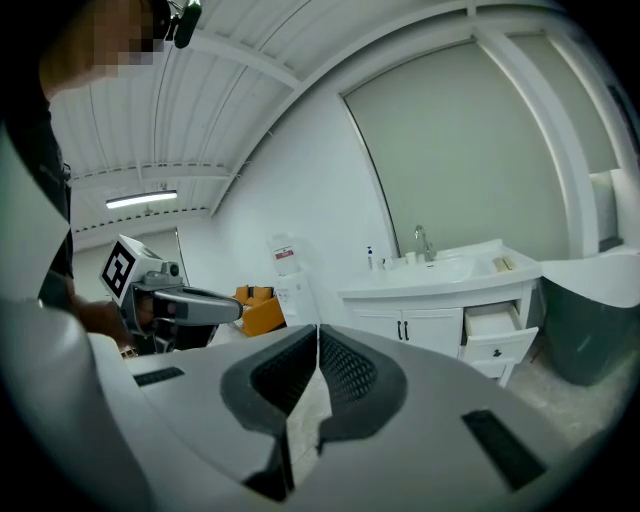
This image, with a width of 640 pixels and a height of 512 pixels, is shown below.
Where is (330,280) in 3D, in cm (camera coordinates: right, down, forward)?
(11.8, 29.0, 157.4)

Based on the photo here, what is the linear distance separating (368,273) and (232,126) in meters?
2.466

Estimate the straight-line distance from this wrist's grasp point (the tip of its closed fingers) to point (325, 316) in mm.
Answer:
1770

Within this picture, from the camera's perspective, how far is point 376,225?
1159mm

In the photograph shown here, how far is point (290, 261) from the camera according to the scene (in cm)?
168.3

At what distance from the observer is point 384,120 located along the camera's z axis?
103.3 centimetres

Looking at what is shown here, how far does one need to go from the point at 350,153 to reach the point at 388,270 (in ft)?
3.387

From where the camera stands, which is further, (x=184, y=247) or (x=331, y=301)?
(x=184, y=247)

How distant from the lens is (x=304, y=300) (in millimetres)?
1666

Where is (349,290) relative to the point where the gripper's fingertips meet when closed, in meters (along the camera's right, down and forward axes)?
(0.181, 0.163, 0.739)

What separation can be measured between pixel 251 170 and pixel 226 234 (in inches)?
73.92

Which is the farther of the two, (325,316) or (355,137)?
(325,316)

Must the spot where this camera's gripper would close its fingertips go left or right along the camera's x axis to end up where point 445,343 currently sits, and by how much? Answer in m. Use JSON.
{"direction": "right", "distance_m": 0.650}

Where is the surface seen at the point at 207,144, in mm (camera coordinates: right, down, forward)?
(-1645, -1601, 1628)

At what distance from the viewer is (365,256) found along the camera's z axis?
1.274 metres

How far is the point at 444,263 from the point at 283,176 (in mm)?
1856

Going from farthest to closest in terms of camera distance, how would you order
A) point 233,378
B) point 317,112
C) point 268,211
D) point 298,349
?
point 268,211, point 317,112, point 298,349, point 233,378

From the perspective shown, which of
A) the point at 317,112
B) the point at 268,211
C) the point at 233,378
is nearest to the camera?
the point at 233,378

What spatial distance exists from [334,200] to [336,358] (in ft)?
4.592

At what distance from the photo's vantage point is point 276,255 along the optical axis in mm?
1624

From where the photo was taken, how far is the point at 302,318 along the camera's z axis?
5.258ft

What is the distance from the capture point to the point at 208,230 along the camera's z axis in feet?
11.818

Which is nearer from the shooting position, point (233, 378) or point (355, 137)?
point (233, 378)

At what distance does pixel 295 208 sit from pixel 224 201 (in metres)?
2.572

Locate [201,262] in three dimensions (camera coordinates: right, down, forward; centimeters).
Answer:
(-307.6, 24.6, 335.5)

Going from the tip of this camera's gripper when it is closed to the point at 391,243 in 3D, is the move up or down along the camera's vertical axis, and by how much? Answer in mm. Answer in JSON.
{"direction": "up", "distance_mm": 132}

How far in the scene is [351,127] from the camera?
1.101m
